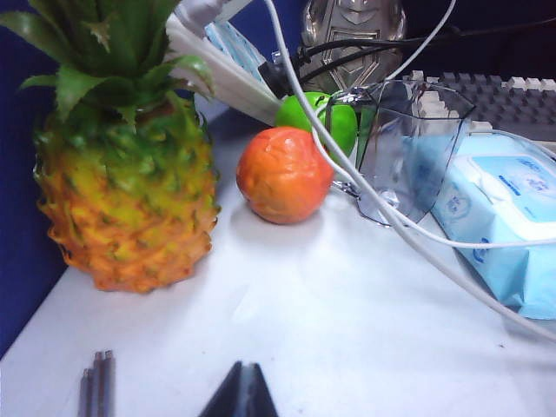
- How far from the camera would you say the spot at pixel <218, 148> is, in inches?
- The depth of the spot at pixel <218, 148> is 16.4 in.
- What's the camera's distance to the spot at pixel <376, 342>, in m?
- The range from the camera to the spot at pixel <376, 342> is 0.245 m.
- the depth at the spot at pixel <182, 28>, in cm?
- Looking through the camera, the spot at pixel <182, 28> is about 25.3 cm away.
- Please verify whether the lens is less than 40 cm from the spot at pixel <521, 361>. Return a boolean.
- True
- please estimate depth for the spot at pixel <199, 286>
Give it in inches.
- The z-distance from the camera to the spot at pixel <199, 286> is 10.7 in.
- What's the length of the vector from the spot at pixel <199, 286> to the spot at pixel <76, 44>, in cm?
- The actual distance between the spot at pixel <199, 286> and the spot at pixel <76, 44> is close to 16.0 cm.
